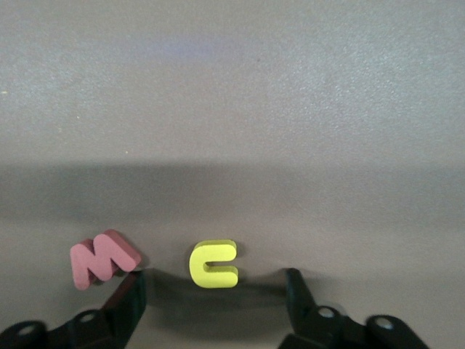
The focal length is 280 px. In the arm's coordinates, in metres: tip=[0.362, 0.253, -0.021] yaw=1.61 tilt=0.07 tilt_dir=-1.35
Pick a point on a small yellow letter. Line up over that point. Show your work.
Small yellow letter: at (207, 276)
Where the gripper would land: (215, 278)
Gap right in the image ~ -0.002 m
Gap up in the image ~ 0.011 m
Image right, in the arm's axes = (cos(yaw), sin(yaw)) = (cos(1.61), sin(1.61)) = (-0.039, 0.999)
Image up, in the arm's axes = (-sin(yaw), cos(yaw)) = (-0.999, -0.039)
Move = gap right * image right + gap up * image up = -0.002 * (-0.039, 0.999) + 0.011 * (-0.999, -0.039) = (-0.011, -0.002) m
Goal = tip + move = (0.362, 0.253) + (-0.011, -0.002) = (0.351, 0.251) m
Distance to move = sqrt((-0.011)**2 + (-0.002)**2) = 0.011 m
Lined up before the move (within 0.02 m)? 0.011 < 0.02, so yes
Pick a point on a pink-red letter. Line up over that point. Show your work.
Pink-red letter: at (96, 258)
Where the gripper would land: (215, 278)
Gap right in the image ~ -0.060 m
Gap up in the image ~ 0.018 m
Image right, in the arm's axes = (cos(yaw), sin(yaw)) = (cos(1.61), sin(1.61)) = (-0.039, 0.999)
Image up, in the arm's axes = (-sin(yaw), cos(yaw)) = (-0.999, -0.039)
Move = gap right * image right + gap up * image up = -0.060 * (-0.039, 0.999) + 0.018 * (-0.999, -0.039) = (-0.016, -0.061) m
Goal = tip + move = (0.362, 0.253) + (-0.016, -0.061) = (0.346, 0.192) m
Distance to move = sqrt((-0.016)**2 + (-0.061)**2) = 0.063 m
Lined up before the move (within 0.02 m)? 0.063 >= 0.02, so no
